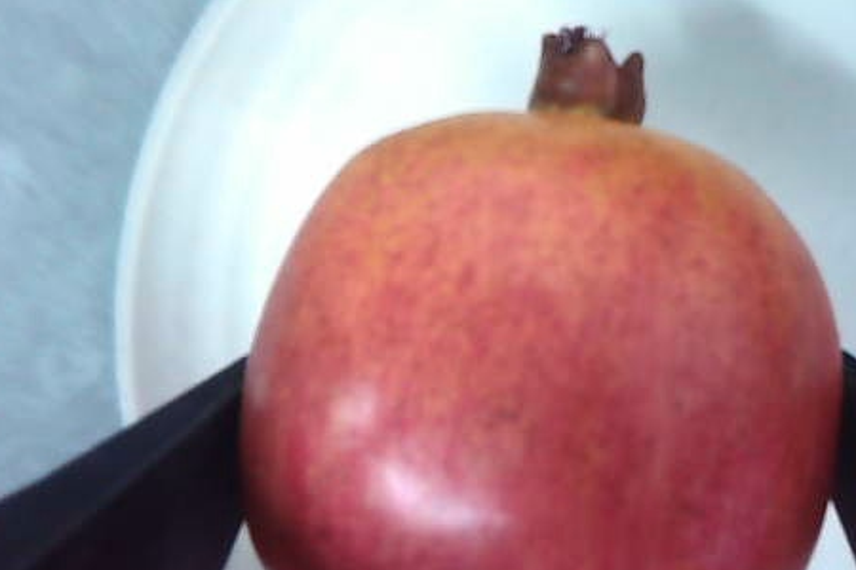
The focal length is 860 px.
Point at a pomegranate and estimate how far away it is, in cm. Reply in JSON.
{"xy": [543, 388], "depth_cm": 8.2}
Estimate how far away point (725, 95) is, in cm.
16.7
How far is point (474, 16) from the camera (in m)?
0.18
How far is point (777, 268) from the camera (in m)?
0.10
